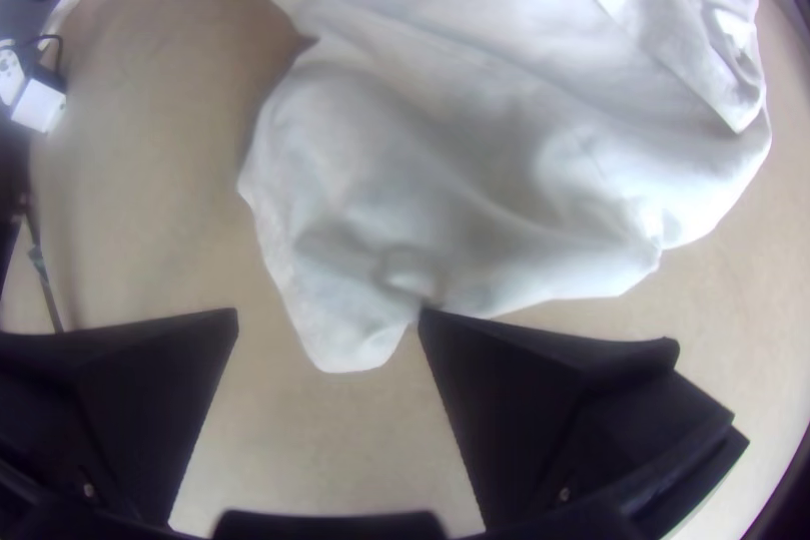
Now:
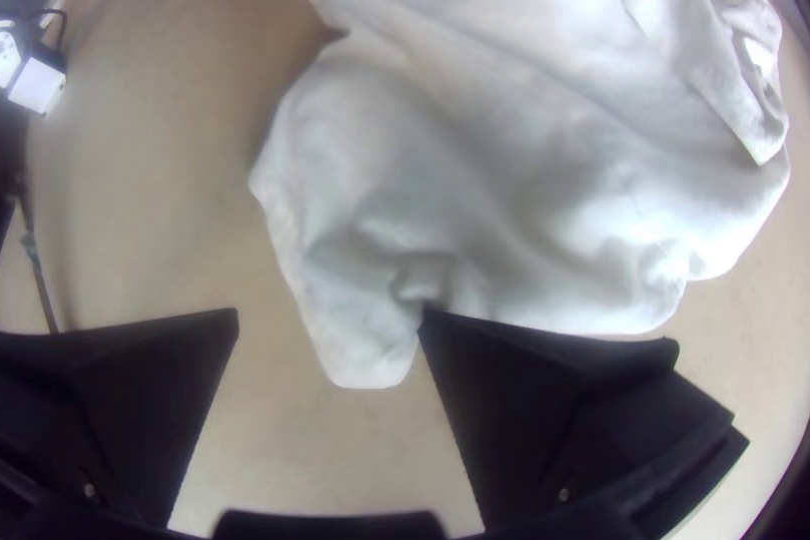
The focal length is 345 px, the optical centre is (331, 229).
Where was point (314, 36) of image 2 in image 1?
[290, 45]
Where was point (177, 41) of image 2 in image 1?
[169, 58]
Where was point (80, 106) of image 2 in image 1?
[80, 124]
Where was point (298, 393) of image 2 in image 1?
[290, 384]
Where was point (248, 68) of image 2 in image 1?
[235, 80]
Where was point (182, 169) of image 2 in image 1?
[177, 178]
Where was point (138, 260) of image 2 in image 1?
[139, 266]
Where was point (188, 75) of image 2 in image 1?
[180, 90]
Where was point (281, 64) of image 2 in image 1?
[265, 74]
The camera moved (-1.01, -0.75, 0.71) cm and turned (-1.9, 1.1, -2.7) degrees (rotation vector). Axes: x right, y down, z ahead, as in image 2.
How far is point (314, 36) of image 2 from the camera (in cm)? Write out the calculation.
Same point in image 1: (290, 45)
Lens distortion: too large to triangulate
Depth by eye ≈ 16.3 cm
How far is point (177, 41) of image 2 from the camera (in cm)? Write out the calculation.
Same point in image 1: (169, 58)
Lens distortion: too large to triangulate
Depth by eye ≈ 20.3 cm
